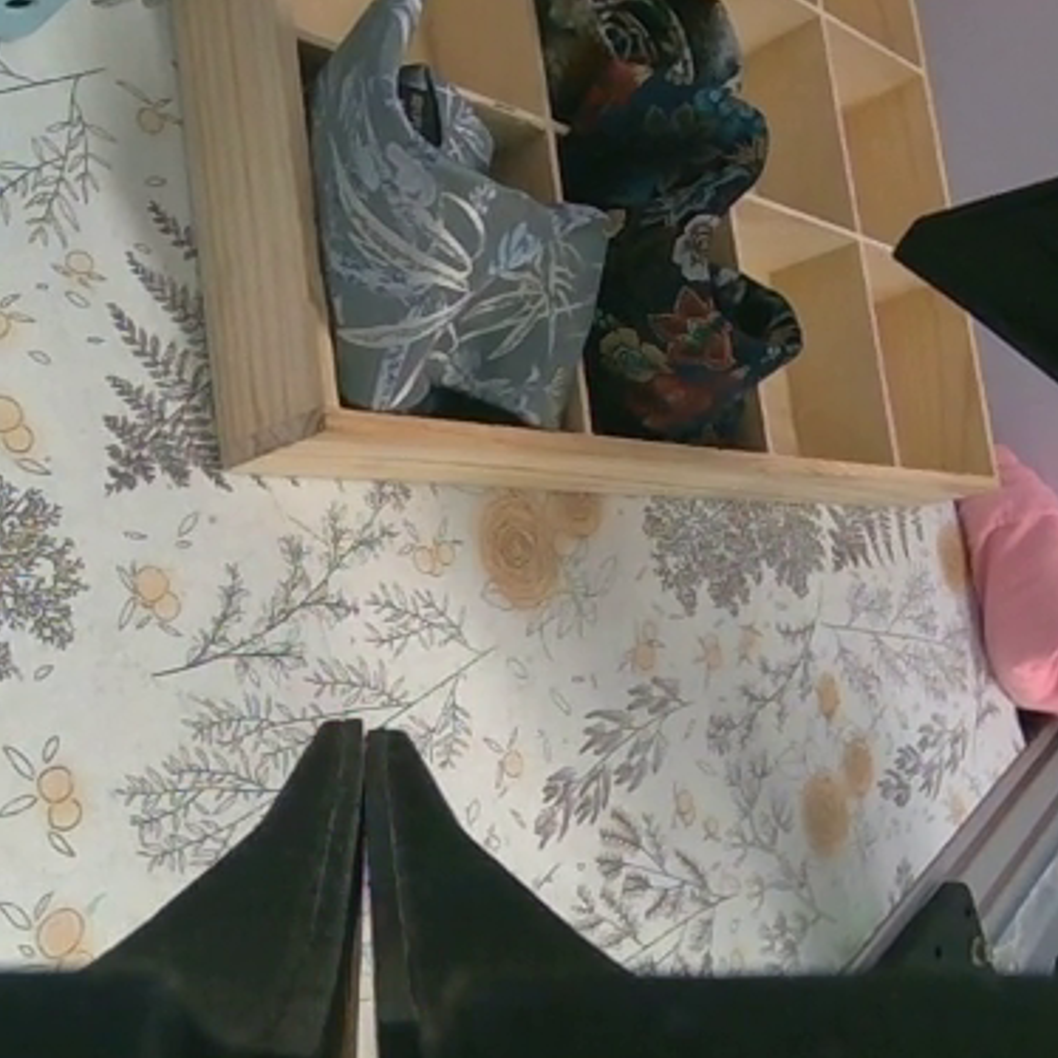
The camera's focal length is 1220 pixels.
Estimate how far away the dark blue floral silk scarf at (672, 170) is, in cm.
40.1
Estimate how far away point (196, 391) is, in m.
0.355
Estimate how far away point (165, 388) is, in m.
0.348
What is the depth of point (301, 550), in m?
0.373
